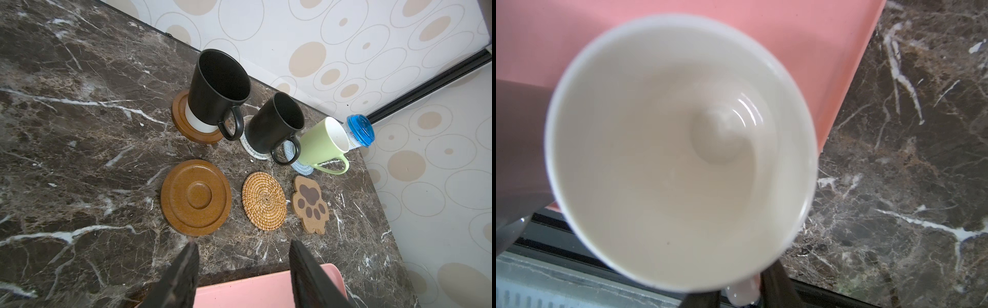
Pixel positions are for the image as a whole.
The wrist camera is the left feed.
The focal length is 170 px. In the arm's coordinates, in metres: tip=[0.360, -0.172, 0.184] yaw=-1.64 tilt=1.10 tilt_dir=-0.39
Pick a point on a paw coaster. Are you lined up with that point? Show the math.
Paw coaster: pixel (310, 204)
Where the gripper would land if lowered straight down: (169, 261)
Offset right in the picture ~ 0.284 m
Offset up in the picture ~ 0.105 m
Picture right, in the arm's axes = (cos(yaw), sin(yaw)) = (cos(-1.64), sin(-1.64)) = (-0.069, -0.998)
Picture up, in the arm's axes = (-sin(yaw), cos(yaw)) = (0.998, -0.069)
Move = offset right * picture right + offset up * picture up = 0.284 * (-0.069, -0.998) + 0.105 * (0.998, -0.069) = (0.085, -0.291) m
New position = tip + move = (0.360, -0.172) + (0.085, -0.291) = (0.445, -0.463) m
Distance to move = sqrt(0.085**2 + (-0.291)**2) = 0.303 m
Lined up (within 0.02 m)? 0.303 >= 0.02, so no
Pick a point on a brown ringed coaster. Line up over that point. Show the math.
Brown ringed coaster: pixel (195, 196)
Where the gripper would land if lowered straight down: (169, 261)
Offset right in the picture ~ 0.020 m
Offset up in the picture ~ 0.080 m
Picture right, in the arm's axes = (cos(yaw), sin(yaw)) = (cos(-1.64), sin(-1.64)) = (-0.069, -0.998)
Picture up, in the arm's axes = (-sin(yaw), cos(yaw)) = (0.998, -0.069)
Move = offset right * picture right + offset up * picture up = 0.020 * (-0.069, -0.998) + 0.080 * (0.998, -0.069) = (0.078, -0.025) m
New position = tip + move = (0.360, -0.172) + (0.078, -0.025) = (0.438, -0.197) m
Distance to move = sqrt(0.078**2 + (-0.025)**2) = 0.082 m
Lined up to begin with (within 0.02 m)? 0.082 >= 0.02, so no
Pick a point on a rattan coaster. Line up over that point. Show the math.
Rattan coaster: pixel (264, 200)
Where the gripper would land if lowered straight down: (169, 261)
Offset right in the picture ~ 0.154 m
Offset up in the picture ~ 0.095 m
Picture right, in the arm's axes = (cos(yaw), sin(yaw)) = (cos(-1.64), sin(-1.64)) = (-0.069, -0.998)
Picture up, in the arm's axes = (-sin(yaw), cos(yaw)) = (0.998, -0.069)
Move = offset right * picture right + offset up * picture up = 0.154 * (-0.069, -0.998) + 0.095 * (0.998, -0.069) = (0.084, -0.160) m
New position = tip + move = (0.360, -0.172) + (0.084, -0.160) = (0.444, -0.332) m
Distance to move = sqrt(0.084**2 + (-0.160)**2) = 0.181 m
Lined up to begin with (within 0.02 m)? 0.181 >= 0.02, so no
